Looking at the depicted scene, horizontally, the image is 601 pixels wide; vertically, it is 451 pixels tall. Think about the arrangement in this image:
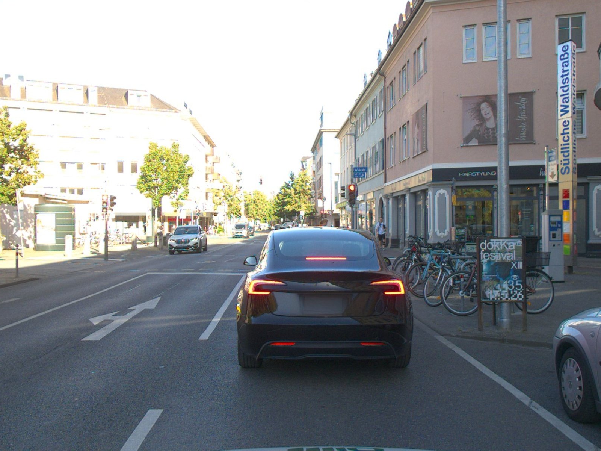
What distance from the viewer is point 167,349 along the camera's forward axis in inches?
296

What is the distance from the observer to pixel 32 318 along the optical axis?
10218mm

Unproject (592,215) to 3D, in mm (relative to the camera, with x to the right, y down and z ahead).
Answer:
(12193, -383, 25252)

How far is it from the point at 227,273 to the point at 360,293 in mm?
13244

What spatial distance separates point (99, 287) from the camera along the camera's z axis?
15.3 m

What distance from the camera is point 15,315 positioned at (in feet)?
35.7

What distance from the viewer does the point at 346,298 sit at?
227 inches

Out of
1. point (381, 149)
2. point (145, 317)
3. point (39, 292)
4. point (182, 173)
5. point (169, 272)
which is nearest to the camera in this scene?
point (145, 317)

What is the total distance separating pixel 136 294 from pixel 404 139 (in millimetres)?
23700

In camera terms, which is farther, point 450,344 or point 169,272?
point 169,272

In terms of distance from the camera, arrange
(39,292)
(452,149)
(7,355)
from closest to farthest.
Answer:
(7,355) < (39,292) < (452,149)

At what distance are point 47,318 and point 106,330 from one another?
216 centimetres

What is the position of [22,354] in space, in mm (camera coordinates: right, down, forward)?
(-3281, 1455, 7191)

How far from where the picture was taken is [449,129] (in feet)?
89.2

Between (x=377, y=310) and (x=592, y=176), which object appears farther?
(x=592, y=176)

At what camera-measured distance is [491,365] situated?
21.6 ft

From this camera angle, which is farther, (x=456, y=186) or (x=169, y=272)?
(x=456, y=186)

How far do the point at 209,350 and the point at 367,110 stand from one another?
42.5 metres

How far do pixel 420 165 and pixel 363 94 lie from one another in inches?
721

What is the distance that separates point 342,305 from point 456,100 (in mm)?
23173

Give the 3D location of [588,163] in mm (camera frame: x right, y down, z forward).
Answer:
(12009, -2477, 25244)

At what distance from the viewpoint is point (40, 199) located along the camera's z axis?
4307 centimetres

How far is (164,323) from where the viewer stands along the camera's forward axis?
31.0 feet
